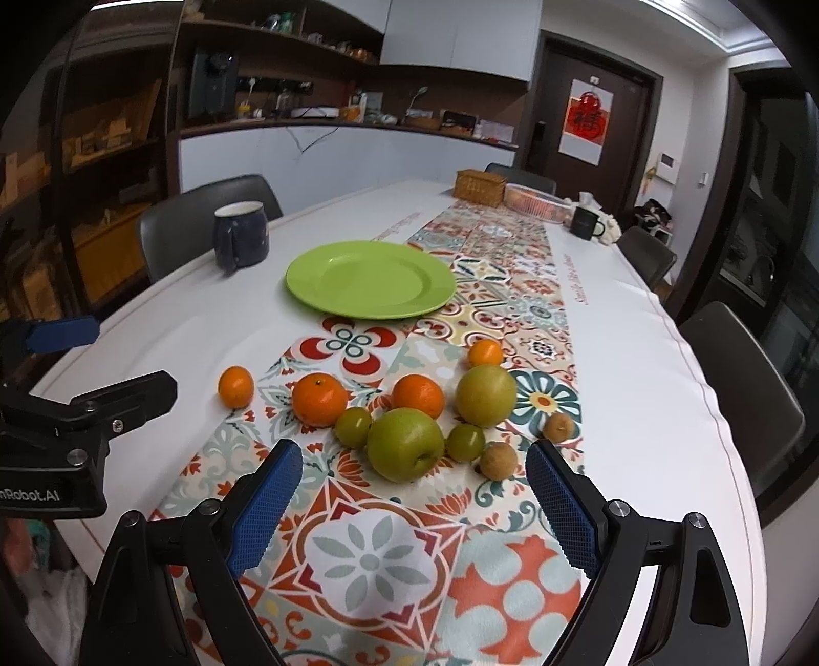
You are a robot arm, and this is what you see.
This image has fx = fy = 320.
[request] If the two objects were slid sideways until they lined up along the camera's line of sight, which would be blocked from view, the small orange at [236, 386] or the dark blue mug at [241, 241]?
[reply] the dark blue mug
[request] After turning the printed photo 180 degrees, which side of the big green apple at [406, 443] is the small orange at [236, 386] on, left or right?
[reply] right
[request] In an unaltered print of this photo, which half, right or left, should you tell a friend to check for the dark blue mug at [241, 241]?
[reply] left
[request] Reading the image line by line, starting at the top like a page of text, which of the small orange at [236, 386] or the dark blue mug at [241, 241] comes earlier?
[reply] the dark blue mug
